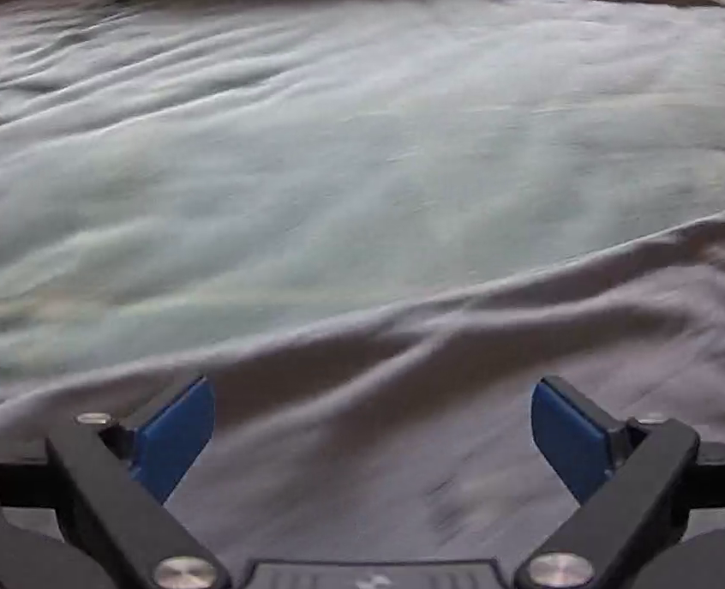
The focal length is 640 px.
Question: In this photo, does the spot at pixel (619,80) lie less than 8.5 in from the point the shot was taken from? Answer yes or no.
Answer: no

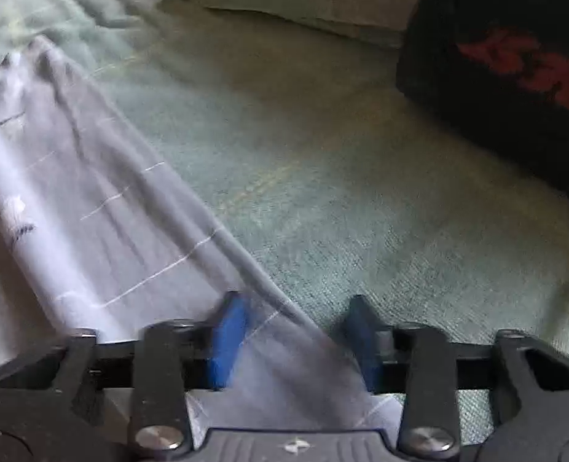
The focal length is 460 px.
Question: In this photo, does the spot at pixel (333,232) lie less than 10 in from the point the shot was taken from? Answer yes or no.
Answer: yes

